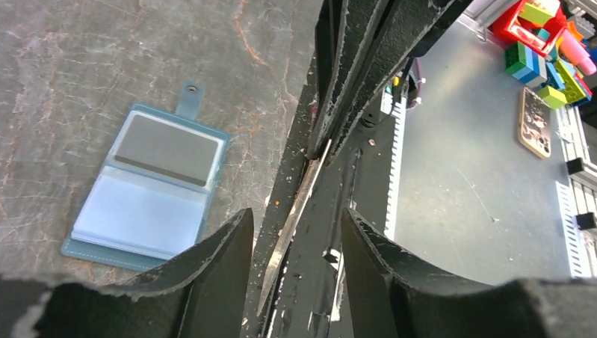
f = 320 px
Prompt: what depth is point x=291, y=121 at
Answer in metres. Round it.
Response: 0.40

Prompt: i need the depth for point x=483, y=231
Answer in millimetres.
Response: 456

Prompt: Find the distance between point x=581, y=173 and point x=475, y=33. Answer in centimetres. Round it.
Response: 34

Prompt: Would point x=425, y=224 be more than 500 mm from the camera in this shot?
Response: no

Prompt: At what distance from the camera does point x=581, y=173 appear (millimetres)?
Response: 587

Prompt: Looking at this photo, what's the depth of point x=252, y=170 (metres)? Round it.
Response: 0.36

